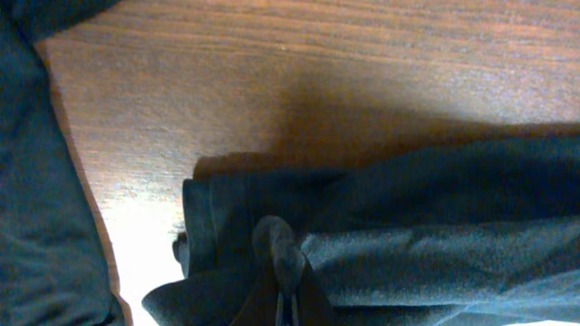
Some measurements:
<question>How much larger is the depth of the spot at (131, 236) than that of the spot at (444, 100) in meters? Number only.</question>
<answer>0.034</answer>
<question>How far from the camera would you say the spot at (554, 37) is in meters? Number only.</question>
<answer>0.155</answer>
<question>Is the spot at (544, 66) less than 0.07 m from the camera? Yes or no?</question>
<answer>No</answer>
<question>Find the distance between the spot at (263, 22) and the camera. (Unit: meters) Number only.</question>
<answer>0.149</answer>
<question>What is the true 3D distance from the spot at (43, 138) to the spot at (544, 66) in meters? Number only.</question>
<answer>0.282</answer>
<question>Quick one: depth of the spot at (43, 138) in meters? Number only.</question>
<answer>0.164</answer>
